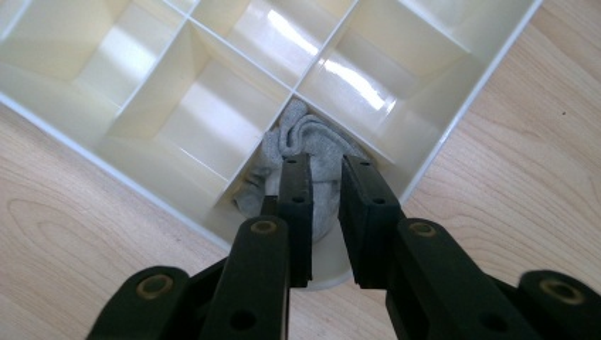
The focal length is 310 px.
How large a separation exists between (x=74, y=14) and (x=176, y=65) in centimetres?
6.0

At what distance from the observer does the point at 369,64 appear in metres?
0.190

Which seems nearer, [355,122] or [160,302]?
[160,302]

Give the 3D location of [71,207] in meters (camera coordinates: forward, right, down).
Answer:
(0.183, -0.137, 0.023)

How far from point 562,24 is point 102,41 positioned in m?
0.290

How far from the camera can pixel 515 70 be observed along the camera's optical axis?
0.199m

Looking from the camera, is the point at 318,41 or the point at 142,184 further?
the point at 318,41

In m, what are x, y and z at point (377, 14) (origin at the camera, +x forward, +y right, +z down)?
(0.161, 0.041, -0.082)

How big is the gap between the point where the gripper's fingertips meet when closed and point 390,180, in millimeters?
40

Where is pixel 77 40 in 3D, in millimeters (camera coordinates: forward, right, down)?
(167, -121, -71)

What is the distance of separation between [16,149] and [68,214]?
0.159ft

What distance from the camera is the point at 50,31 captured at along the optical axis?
0.151 metres

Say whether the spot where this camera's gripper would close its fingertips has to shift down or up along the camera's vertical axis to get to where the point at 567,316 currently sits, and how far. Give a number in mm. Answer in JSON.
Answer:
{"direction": "down", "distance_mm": 17}

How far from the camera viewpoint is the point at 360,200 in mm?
78

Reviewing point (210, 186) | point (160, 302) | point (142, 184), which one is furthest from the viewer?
point (210, 186)

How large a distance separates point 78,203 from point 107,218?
0.019 m

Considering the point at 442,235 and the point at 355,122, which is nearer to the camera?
the point at 442,235

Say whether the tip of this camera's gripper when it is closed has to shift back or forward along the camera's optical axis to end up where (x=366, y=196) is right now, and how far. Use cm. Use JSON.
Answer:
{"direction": "back", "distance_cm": 3.4}

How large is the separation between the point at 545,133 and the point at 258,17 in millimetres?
199

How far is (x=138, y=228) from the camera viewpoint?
7.29 inches

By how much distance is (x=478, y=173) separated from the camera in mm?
198

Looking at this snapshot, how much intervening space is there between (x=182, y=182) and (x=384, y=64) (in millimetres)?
137

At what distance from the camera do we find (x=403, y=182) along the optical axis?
0.400ft

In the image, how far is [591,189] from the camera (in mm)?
203

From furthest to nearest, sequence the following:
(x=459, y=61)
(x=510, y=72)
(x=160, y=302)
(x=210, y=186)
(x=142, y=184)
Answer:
(x=510, y=72) → (x=210, y=186) → (x=459, y=61) → (x=142, y=184) → (x=160, y=302)

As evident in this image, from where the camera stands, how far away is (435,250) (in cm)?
6.3

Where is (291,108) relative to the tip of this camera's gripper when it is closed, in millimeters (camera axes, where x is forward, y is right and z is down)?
(33, -13, -36)
